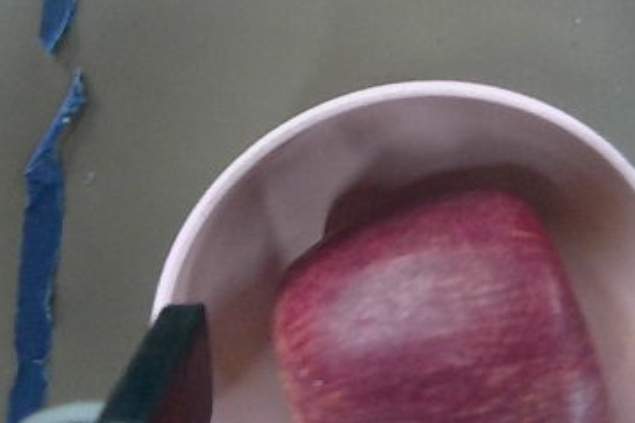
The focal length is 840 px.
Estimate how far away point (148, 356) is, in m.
0.126
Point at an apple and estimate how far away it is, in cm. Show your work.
Pixel: (443, 382)
Endpoints: (294, 418), (584, 322)
Apparent size = √((584 − 294)² + (418 − 322)²) = 305 px
Real size ≈ 6.7 cm
Distance from the camera = focal length × real size / apparent size = 840 × 6.7 / 305 = 18.5 cm
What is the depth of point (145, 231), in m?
0.225
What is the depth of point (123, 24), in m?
0.215
